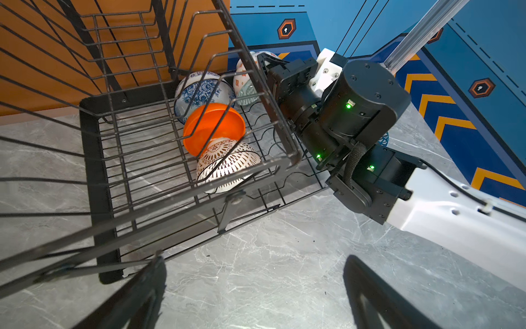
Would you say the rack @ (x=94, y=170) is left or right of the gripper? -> left
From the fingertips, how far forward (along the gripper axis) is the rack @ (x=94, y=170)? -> 0.199 meters
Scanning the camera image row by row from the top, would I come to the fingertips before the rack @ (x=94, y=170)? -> no
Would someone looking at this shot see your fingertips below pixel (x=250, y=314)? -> no
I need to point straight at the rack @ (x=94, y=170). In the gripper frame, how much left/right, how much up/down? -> left 0.257 meters; down 0.057 meters
